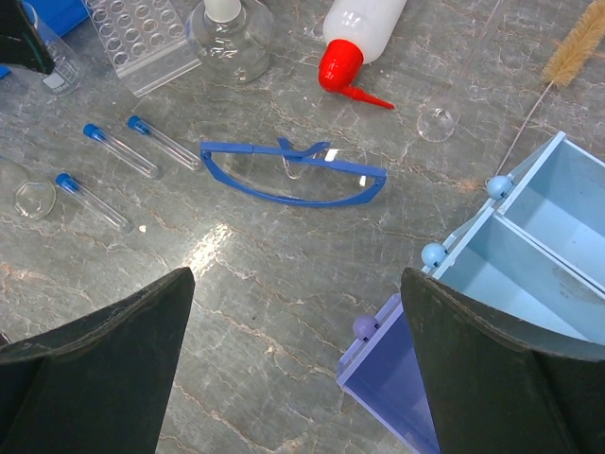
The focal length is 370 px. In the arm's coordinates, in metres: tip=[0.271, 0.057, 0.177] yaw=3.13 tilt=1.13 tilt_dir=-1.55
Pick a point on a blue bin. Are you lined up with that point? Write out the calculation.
Blue bin: pixel (379, 371)
Where the gripper would land if it went straight down: (310, 304)
Gap right in the image ≈ 0.054 m
Gap up in the image ≈ -0.052 m
Image right, in the arm's axes = (cos(yaw), sin(yaw)) = (cos(3.13), sin(3.13)) = (-1.000, 0.012)
Image up, in the arm's axes = (-sin(yaw), cos(yaw)) = (-0.012, -1.000)
Move = gap right * image right + gap up * image up = 0.054 * (-1.000, 0.012) + (-0.052) * (-0.012, -1.000) = (-0.053, 0.053) m
Target = tip + move = (0.271, 0.057) + (-0.053, 0.053) = (0.218, 0.110) m
Distance to move = sqrt((-0.053)^2 + 0.053^2) = 0.075 m
Lined up (within 0.02 m)? 0.075 >= 0.02, so no
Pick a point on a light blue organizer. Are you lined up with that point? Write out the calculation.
Light blue organizer: pixel (527, 257)
Where the gripper would land if it went straight down: (310, 304)
Gap right in the image ≈ 0.153 m
Gap up in the image ≈ 0.027 m
Image right, in the arm's axes = (cos(yaw), sin(yaw)) = (cos(3.13), sin(3.13)) = (-1.000, 0.012)
Image up, in the arm's axes = (-sin(yaw), cos(yaw)) = (-0.012, -1.000)
Move = gap right * image right + gap up * image up = 0.153 * (-1.000, 0.012) + 0.027 * (-0.012, -1.000) = (-0.153, -0.025) m
Target = tip + move = (0.271, 0.057) + (-0.153, -0.025) = (0.118, 0.032) m
Distance to move = sqrt((-0.153)^2 + (-0.025)^2) = 0.155 m
Lined up (within 0.02 m)? 0.155 >= 0.02, so no
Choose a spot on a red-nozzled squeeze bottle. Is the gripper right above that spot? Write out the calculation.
Red-nozzled squeeze bottle: pixel (357, 26)
Where the gripper would land if it went straight down: (310, 304)
Gap right in the image ≈ 0.045 m
Gap up in the image ≈ 0.226 m
Image right, in the arm's axes = (cos(yaw), sin(yaw)) = (cos(3.13), sin(3.13)) = (-1.000, 0.012)
Image up, in the arm's axes = (-sin(yaw), cos(yaw)) = (-0.012, -1.000)
Move = gap right * image right + gap up * image up = 0.045 * (-1.000, 0.012) + 0.226 * (-0.012, -1.000) = (-0.048, -0.225) m
Target = tip + move = (0.271, 0.057) + (-0.048, -0.225) = (0.223, -0.168) m
Distance to move = sqrt((-0.048)^2 + (-0.225)^2) = 0.230 m
Lined up (within 0.02 m)? 0.230 >= 0.02, so no
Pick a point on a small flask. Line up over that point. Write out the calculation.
Small flask: pixel (230, 32)
Where the gripper would land if it went straight down: (310, 304)
Gap right in the image ≈ -0.063 m
Gap up in the image ≈ 0.222 m
Image right, in the arm's axes = (cos(yaw), sin(yaw)) = (cos(3.13), sin(3.13)) = (-1.000, 0.012)
Image up, in the arm's axes = (-sin(yaw), cos(yaw)) = (-0.012, -1.000)
Move = gap right * image right + gap up * image up = -0.063 * (-1.000, 0.012) + 0.222 * (-0.012, -1.000) = (0.060, -0.223) m
Target = tip + move = (0.271, 0.057) + (0.060, -0.223) = (0.331, -0.166) m
Distance to move = sqrt(0.060^2 + (-0.223)^2) = 0.231 m
Lined up before the move (within 0.02 m)? 0.231 >= 0.02, so no
